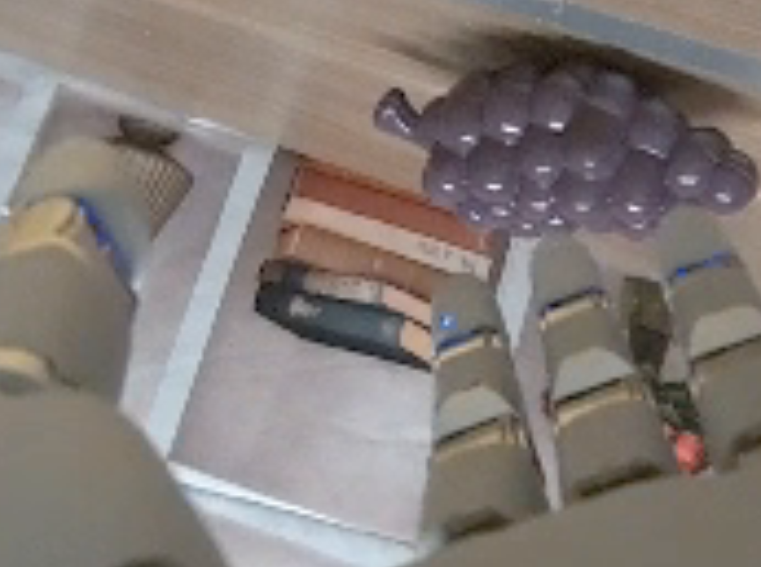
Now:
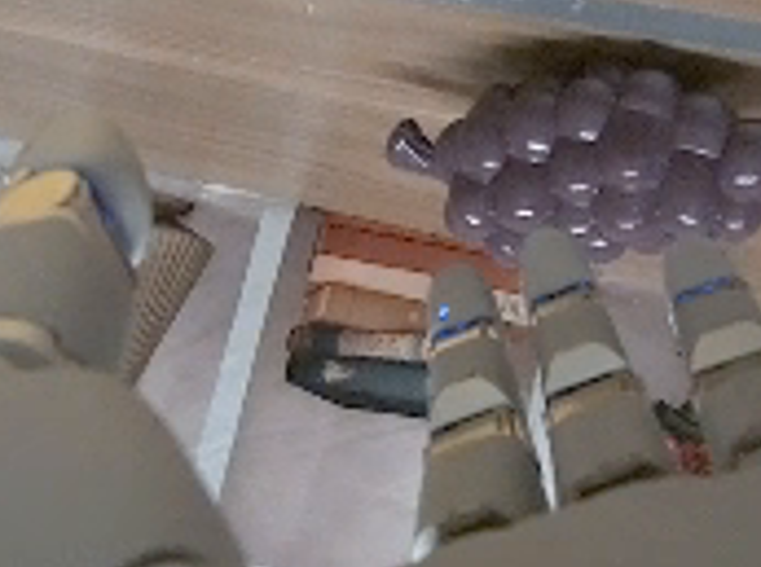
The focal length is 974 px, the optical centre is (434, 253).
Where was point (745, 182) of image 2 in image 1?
[687, 182]
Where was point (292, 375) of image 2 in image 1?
[260, 305]
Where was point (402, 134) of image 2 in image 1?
[390, 102]
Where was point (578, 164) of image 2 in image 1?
[545, 150]
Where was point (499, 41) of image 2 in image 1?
[485, 29]
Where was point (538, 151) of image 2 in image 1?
[511, 133]
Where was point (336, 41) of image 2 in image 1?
[338, 8]
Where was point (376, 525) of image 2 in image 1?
[329, 450]
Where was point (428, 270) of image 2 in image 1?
[397, 224]
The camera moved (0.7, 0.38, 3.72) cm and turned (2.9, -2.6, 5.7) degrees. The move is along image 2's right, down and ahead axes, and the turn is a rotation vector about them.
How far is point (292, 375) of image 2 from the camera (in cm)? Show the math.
In image 1: (260, 305)
Lens distortion: small, but non-square pixels can throw off triangulation
Estimated depth ≈ 51.0 cm
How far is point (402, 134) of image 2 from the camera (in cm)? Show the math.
In image 1: (390, 102)
Lens distortion: small, but non-square pixels can throw off triangulation
Estimated depth ≈ 32.6 cm
